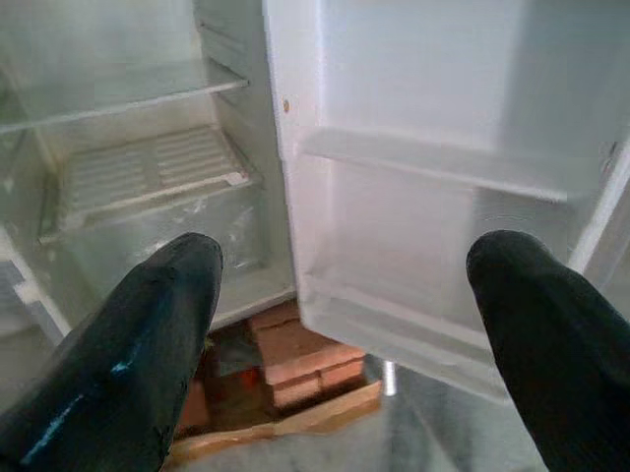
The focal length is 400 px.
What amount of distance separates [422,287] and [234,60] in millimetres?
474

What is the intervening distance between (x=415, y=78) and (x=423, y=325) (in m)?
0.322

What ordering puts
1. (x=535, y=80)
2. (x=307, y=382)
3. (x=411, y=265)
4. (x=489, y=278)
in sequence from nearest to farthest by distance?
1. (x=489, y=278)
2. (x=535, y=80)
3. (x=411, y=265)
4. (x=307, y=382)

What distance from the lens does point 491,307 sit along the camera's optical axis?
0.300 ft

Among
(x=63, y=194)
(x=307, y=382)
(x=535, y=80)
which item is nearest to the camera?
(x=535, y=80)

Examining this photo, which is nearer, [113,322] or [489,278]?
[113,322]

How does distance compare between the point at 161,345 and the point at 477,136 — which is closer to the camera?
the point at 161,345

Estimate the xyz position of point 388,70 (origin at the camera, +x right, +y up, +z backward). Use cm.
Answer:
(8.1, 18.1, -44.4)

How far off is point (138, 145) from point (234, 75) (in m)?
0.276

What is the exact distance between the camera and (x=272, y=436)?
32.16 inches

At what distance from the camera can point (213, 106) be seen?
869mm

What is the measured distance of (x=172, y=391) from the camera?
7.2 centimetres

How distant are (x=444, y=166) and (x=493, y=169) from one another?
0.162ft

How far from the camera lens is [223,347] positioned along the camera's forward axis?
3.190ft

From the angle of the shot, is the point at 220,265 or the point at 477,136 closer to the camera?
the point at 220,265

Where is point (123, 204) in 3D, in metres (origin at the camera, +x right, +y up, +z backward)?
(-0.311, 0.045, -0.641)

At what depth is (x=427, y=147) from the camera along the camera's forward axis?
46.0 centimetres

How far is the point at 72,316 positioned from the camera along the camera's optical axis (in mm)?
633

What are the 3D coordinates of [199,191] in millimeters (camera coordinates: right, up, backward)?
(-201, 70, -687)

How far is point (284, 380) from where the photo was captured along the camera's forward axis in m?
0.766

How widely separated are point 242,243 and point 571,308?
760 millimetres

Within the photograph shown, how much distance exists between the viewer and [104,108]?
0.566 m

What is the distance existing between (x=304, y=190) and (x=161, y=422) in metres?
0.478
